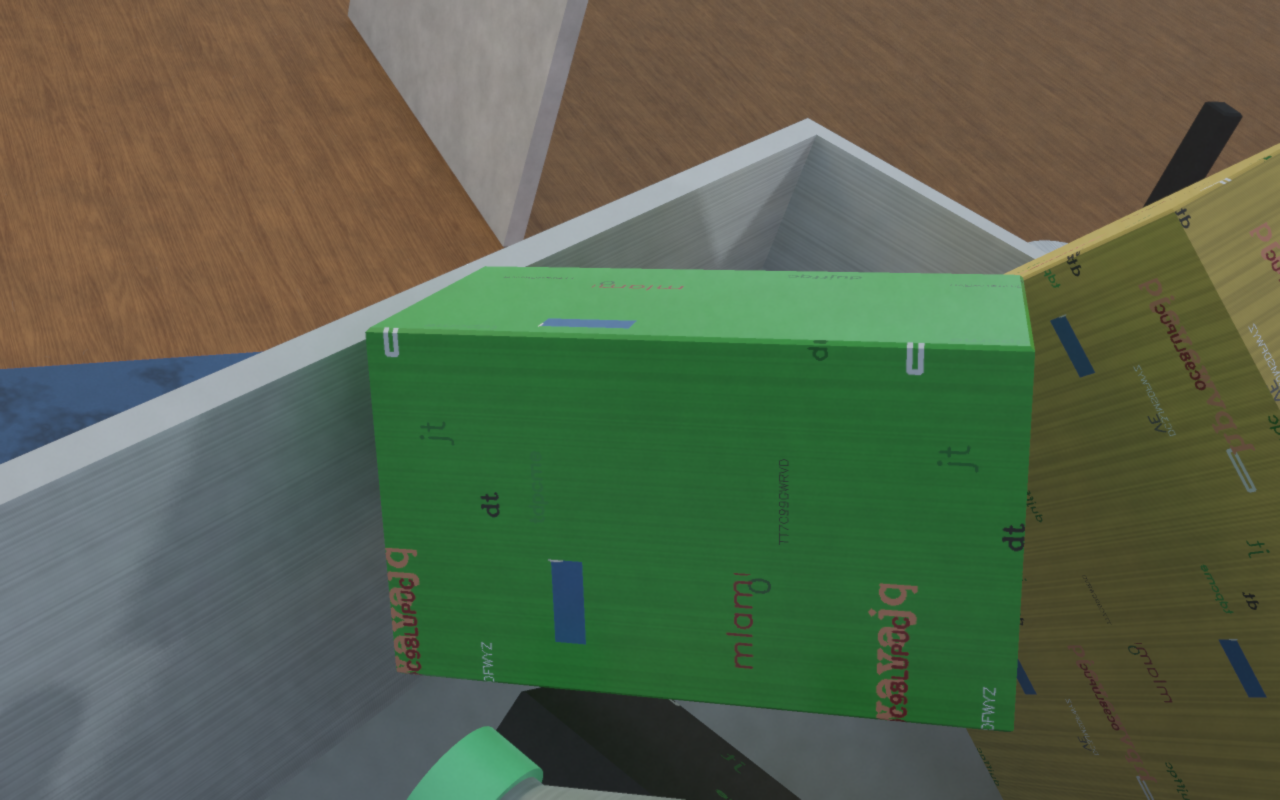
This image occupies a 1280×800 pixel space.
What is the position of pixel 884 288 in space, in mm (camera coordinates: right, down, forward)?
(52, -24, 279)

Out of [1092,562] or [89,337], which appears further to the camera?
[89,337]

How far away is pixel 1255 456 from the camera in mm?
265

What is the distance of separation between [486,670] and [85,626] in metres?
0.080

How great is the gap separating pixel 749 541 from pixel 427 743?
0.651 ft

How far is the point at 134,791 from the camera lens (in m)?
0.314

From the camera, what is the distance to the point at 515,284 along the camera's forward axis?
29.5 centimetres

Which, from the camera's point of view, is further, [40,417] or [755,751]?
[40,417]

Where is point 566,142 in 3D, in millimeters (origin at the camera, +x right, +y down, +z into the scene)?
(-126, -442, 2242)

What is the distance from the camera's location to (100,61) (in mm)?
2009

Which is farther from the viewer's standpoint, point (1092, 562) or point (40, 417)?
point (40, 417)

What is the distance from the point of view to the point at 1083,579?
1.073 ft

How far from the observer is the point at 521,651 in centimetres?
27.0

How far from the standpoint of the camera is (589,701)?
12.99 inches

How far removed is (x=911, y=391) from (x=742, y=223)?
206 millimetres

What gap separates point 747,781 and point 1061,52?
3.457 meters

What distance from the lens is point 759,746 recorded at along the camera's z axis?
447 mm
